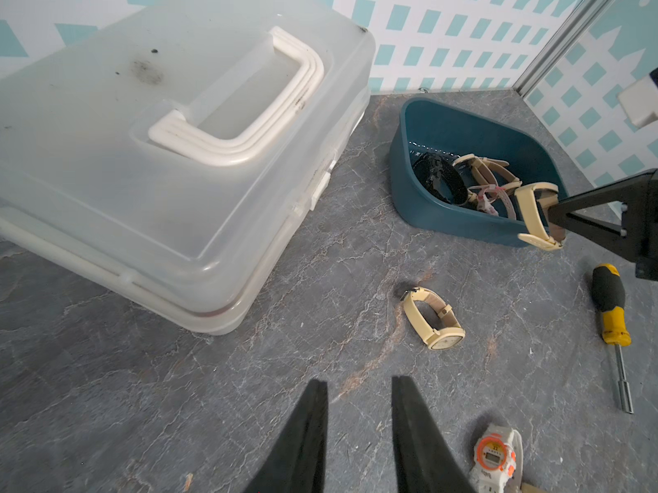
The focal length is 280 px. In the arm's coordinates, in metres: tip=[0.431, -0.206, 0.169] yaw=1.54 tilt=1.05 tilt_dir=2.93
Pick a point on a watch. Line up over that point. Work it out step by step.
Watch: pixel (532, 212)
Going straight down, the gripper lands at: (298, 409)
Offset right in the image ≈ 0.210 m
Offset up in the image ≈ 0.164 m
Image right, in the arm's axes = (cos(yaw), sin(yaw)) = (cos(1.54), sin(1.54)) = (0.031, 1.000)
Image up, in the arm's axes = (-sin(yaw), cos(yaw)) = (-1.000, 0.031)
Move = offset right × image right + offset up × image up = 0.210 × (0.031, 1.000) + 0.164 × (-1.000, 0.031) = (-0.157, 0.215) m
Target = tip + move = (0.431, -0.206) + (-0.157, 0.215) = (0.274, 0.009) m
Length of the move = √((-0.157)² + 0.215²) = 0.266 m
Lined up to begin with (within 0.02 m)? 0.266 ≥ 0.02, so no
